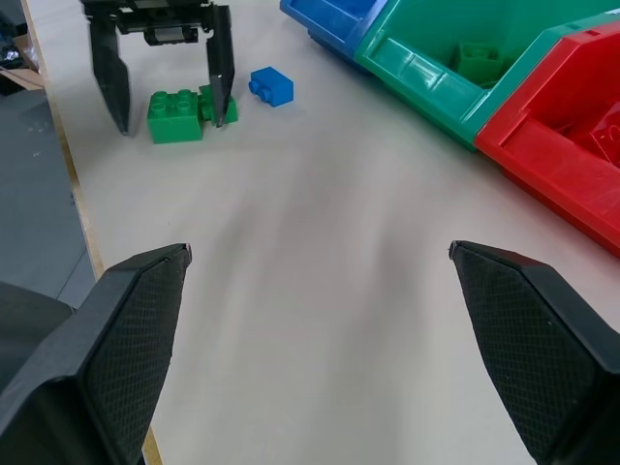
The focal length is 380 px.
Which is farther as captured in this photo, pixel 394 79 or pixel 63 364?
pixel 394 79

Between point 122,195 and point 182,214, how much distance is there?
0.130ft

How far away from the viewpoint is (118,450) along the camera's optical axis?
62 millimetres

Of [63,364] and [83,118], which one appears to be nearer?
[63,364]

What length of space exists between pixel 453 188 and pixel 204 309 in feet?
0.505

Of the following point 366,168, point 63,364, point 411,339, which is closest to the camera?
point 63,364

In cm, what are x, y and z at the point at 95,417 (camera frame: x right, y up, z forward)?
(-3.1, -2.8, 5.6)

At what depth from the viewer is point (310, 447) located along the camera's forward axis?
0.133 meters

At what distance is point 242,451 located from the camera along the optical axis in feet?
0.428

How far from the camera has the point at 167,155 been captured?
24.2 cm

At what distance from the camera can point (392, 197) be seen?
0.720 feet

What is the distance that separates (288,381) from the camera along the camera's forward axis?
0.148 meters

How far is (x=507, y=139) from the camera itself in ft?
0.675

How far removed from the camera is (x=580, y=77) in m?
0.208

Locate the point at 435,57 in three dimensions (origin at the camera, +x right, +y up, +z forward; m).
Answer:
(0.105, 0.136, 0.304)

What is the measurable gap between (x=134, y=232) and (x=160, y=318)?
0.132 m

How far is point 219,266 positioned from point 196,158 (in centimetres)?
8.8

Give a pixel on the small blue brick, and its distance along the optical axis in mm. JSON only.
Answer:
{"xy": [270, 87], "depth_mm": 276}
